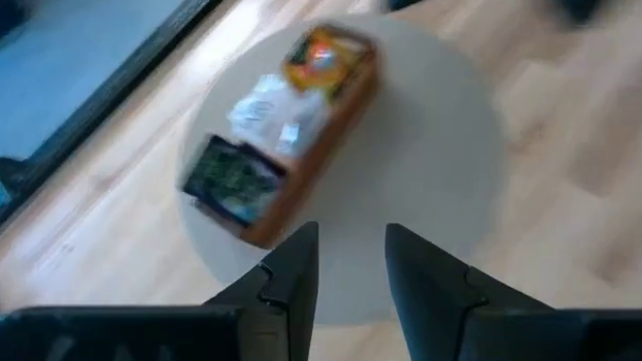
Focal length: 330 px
The tray at (278, 149) lies at roughly 33.9 centimeters from the camera.
The camera is separated from the spot at pixel (598, 297) by 27.6 centimeters.
Relative to the camera, the spot at pixel (442, 53) sits at a depth of 38.8 centimeters.
